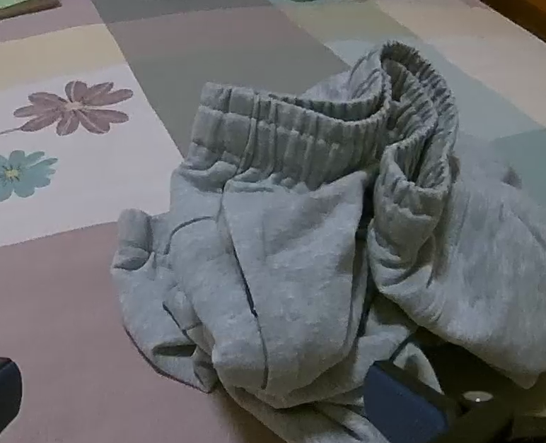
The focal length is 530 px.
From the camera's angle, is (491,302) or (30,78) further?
(30,78)

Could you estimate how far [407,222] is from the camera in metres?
0.231

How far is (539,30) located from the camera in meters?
0.823

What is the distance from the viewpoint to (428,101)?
308 mm

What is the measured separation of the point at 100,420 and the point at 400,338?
15.3 centimetres

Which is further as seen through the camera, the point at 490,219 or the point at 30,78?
the point at 30,78

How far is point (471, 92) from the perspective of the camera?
0.585 meters

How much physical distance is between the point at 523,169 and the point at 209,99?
36.0 centimetres

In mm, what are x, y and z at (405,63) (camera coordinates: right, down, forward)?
(85, -98, 316)

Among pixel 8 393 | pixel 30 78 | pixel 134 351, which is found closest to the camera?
pixel 8 393

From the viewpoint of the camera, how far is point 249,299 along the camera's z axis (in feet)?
0.663

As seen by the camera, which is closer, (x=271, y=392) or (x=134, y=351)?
(x=271, y=392)

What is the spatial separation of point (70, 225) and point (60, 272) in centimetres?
4.5

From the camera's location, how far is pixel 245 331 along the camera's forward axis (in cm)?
19.2

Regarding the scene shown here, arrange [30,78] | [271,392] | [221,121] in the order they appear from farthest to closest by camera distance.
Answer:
[30,78], [221,121], [271,392]

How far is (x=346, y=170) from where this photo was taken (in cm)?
26.1

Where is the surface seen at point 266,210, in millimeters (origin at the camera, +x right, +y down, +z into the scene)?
(-3, -5, 220)

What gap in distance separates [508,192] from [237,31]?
43.4cm

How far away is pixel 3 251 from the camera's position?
31.7 centimetres

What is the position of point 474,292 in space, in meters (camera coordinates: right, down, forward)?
(0.101, 0.034, 0.249)

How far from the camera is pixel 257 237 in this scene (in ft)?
0.691

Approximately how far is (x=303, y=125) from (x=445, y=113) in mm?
104

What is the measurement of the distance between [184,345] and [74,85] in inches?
13.07
